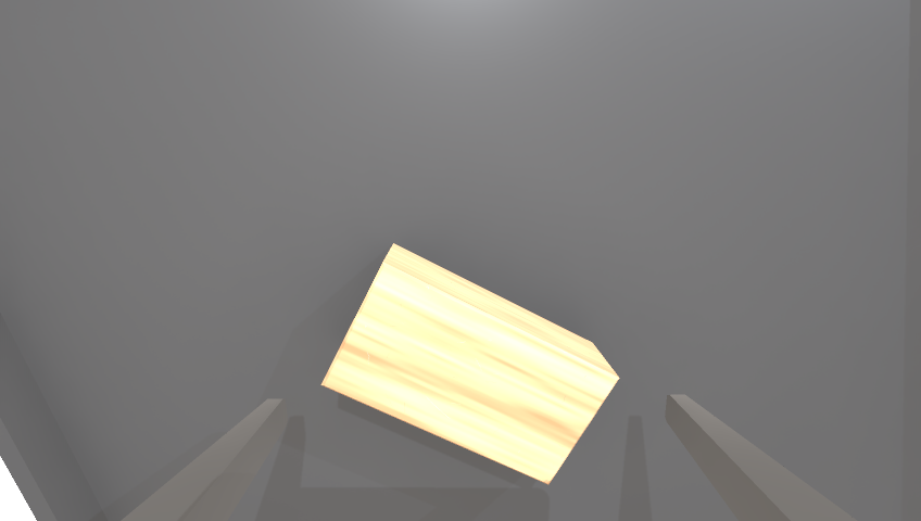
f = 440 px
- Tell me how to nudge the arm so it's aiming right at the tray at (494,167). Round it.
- 1 centimetre to the right / 6 centimetres up.
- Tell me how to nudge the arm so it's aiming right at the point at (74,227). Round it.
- 11 centimetres to the left / 5 centimetres up.
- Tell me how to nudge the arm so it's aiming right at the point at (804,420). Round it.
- 11 centimetres to the right / 2 centimetres down.
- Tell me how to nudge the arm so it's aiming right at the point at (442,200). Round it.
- 1 centimetre to the left / 5 centimetres up.
